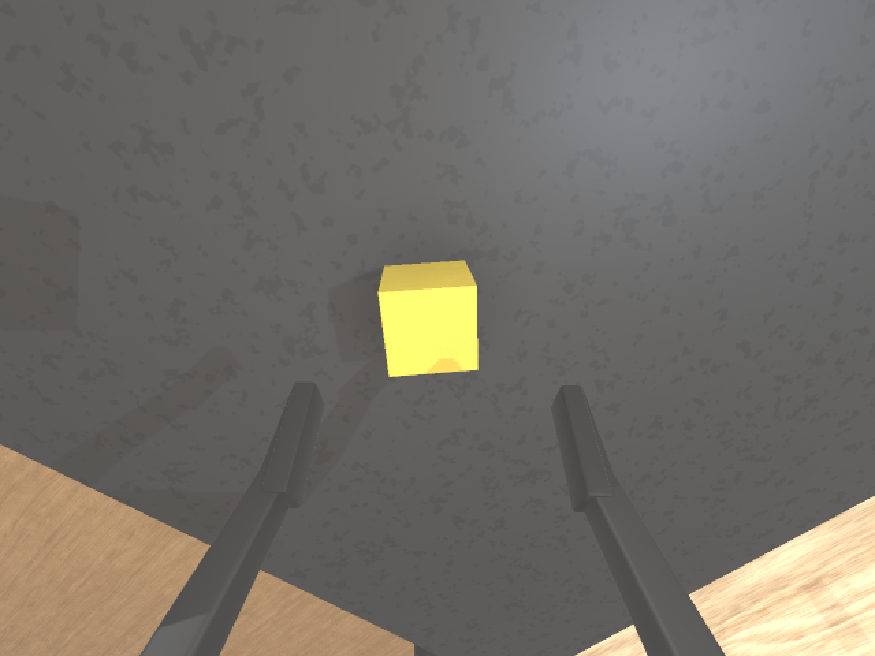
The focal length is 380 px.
Question: How distant is the cube from the gripper fingertips? (in cm)
Answer: About 4.5 cm.

Question: How far are you from the point at 799,310? Measure from the fingertips. (in cm)
Answer: About 23.0 cm.

Question: How far left or right should I steer the arm to line up with the point at 59,306? (in cm)
Answer: Left 19.1 cm.

Question: Which way is the point at 673,23 from the fingertips, left or right, and how far? (in cm)
Answer: Right 9.6 cm.

Question: Would the hand remain short of the point at 59,306 following a 8 cm forward move along its axis?
Answer: Nope.

